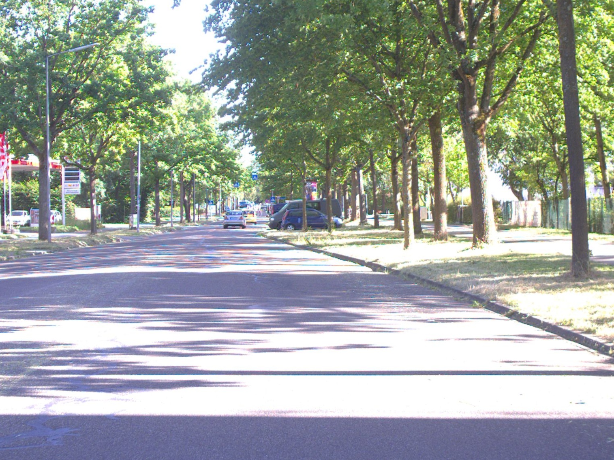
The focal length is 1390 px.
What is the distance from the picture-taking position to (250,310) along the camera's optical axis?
20.1 m

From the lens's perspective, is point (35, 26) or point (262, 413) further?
point (35, 26)

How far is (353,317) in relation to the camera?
18.8m

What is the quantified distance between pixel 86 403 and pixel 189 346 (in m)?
4.40

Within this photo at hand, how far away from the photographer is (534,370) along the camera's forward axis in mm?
12806

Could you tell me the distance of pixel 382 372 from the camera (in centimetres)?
1267

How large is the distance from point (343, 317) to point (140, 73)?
2010 inches

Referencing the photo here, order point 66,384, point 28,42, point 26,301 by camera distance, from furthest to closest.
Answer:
1. point 28,42
2. point 26,301
3. point 66,384

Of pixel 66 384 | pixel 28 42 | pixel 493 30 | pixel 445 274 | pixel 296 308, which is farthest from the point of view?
pixel 28 42

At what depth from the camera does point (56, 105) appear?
2477 inches

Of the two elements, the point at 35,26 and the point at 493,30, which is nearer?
the point at 493,30

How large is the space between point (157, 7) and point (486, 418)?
5486 centimetres

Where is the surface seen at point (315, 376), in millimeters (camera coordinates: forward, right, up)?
(12381, 77, -1302)

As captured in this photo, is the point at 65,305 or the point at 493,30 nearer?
the point at 65,305

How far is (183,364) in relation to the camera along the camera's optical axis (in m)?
13.4

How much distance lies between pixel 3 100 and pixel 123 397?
5206 cm

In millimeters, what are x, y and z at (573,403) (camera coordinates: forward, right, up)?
(10690, 2046, -1324)

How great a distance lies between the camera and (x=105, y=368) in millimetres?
12950

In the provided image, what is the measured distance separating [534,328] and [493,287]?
237 inches

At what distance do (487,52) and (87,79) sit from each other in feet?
103

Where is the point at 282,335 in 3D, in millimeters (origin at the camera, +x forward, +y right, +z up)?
(16250, -286, -1229)

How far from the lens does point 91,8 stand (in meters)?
64.1

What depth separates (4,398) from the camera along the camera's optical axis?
35.8 ft
